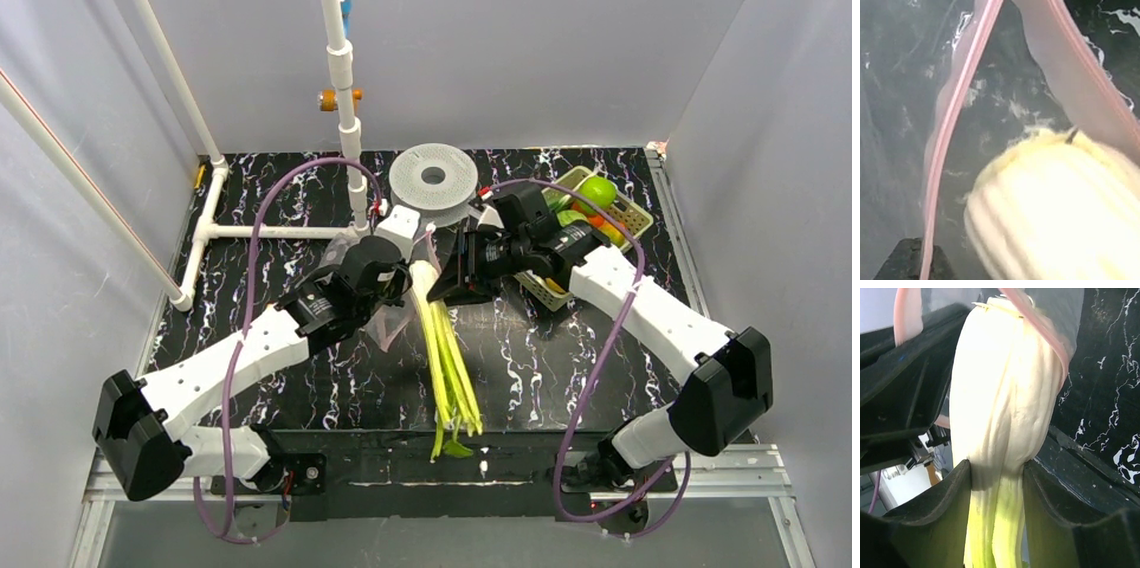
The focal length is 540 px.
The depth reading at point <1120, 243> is 5.1 inches.
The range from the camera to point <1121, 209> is 5.4 inches.
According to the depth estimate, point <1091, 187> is 5.6 inches from the camera.
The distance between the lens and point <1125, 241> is 5.1 inches.
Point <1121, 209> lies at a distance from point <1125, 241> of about 0.4 inches.
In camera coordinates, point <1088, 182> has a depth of 5.6 inches.
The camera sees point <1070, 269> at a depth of 5.0 inches.
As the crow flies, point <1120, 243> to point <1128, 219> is 0.3 inches.
